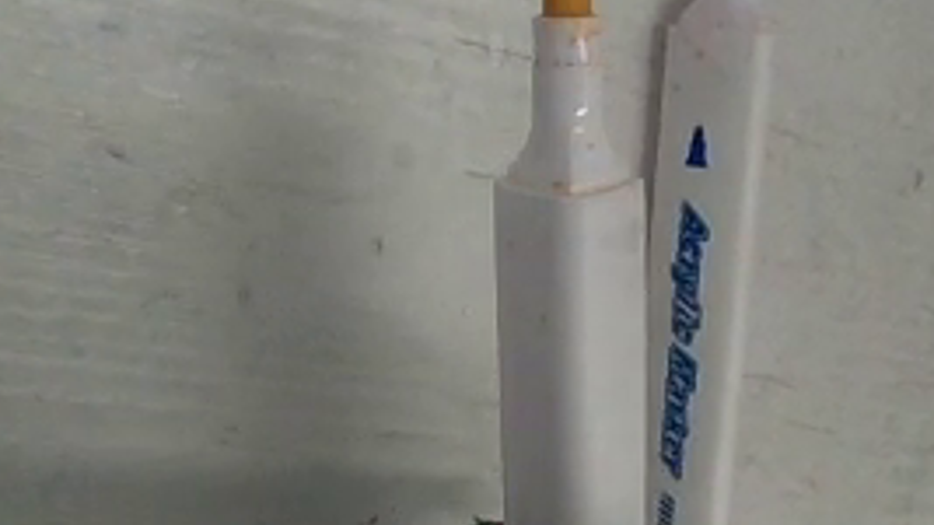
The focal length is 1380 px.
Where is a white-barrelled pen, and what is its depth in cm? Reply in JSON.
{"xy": [568, 201], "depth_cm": 10.6}
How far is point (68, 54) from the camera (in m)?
0.124
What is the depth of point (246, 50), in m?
0.133
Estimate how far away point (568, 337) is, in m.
0.110
